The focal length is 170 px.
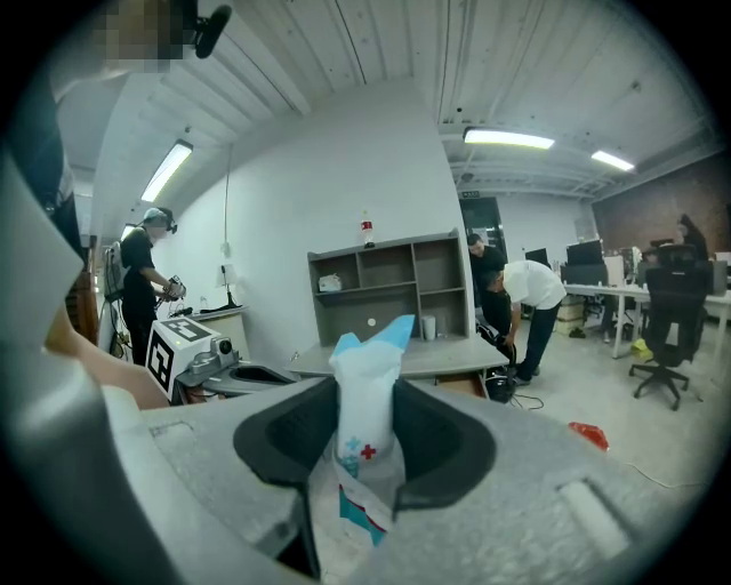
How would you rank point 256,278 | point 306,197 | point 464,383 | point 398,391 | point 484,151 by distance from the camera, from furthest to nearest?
point 484,151 → point 256,278 → point 306,197 → point 464,383 → point 398,391

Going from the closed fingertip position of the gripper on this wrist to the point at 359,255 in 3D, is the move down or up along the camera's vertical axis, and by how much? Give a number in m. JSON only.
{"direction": "up", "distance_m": 0.271}

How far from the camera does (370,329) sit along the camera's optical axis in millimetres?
1100

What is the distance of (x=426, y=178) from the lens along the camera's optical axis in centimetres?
94.9

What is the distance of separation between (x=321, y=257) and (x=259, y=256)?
0.65 meters

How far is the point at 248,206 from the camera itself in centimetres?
124.6

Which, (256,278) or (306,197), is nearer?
(306,197)

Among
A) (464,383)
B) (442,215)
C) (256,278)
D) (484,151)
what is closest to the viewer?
(464,383)

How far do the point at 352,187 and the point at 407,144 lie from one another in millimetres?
497

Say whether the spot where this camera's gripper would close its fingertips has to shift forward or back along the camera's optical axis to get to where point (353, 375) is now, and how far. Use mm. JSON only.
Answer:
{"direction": "back", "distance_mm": 20}

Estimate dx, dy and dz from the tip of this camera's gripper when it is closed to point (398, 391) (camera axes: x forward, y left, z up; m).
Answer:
(-0.020, -0.024, -0.001)

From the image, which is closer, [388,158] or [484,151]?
[388,158]

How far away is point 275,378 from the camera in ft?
0.55

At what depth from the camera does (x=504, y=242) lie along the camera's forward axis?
3078mm

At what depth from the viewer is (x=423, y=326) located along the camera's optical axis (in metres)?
0.94

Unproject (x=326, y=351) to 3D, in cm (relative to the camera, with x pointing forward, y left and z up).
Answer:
(98.1, 25.0, -34.6)

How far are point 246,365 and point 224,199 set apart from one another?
2013 millimetres

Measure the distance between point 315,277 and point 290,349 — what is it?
621mm

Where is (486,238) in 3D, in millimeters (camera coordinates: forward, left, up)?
(3194, -2539, 1187)

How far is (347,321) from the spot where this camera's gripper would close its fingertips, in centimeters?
103.8

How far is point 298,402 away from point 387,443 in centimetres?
6.0

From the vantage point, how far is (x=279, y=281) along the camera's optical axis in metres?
1.21

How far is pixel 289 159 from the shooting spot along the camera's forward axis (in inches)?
44.57

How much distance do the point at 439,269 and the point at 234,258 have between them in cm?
166.8

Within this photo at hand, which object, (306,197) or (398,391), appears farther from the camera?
(306,197)

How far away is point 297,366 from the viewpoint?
79.3cm

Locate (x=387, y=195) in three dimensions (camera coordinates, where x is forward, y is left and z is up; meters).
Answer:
(1.005, -0.125, 0.620)
